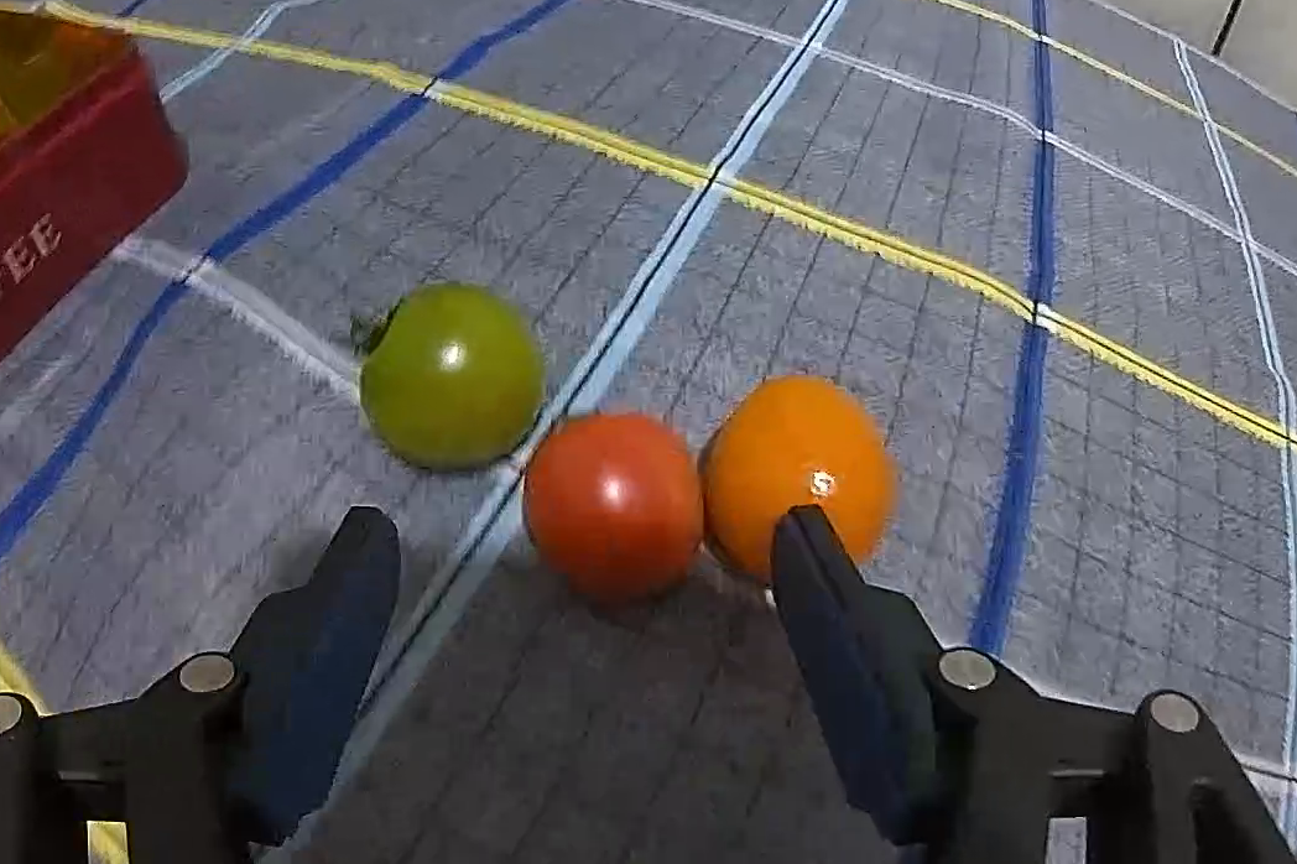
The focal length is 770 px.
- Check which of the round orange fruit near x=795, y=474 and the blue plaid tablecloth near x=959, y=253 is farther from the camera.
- The blue plaid tablecloth
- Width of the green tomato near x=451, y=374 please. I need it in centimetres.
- About 3.8 cm
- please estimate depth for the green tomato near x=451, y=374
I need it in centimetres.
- About 14.3 cm
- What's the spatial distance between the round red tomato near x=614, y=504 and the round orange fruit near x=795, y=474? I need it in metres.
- About 0.032 m
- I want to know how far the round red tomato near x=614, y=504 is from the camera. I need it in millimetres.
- About 127 mm
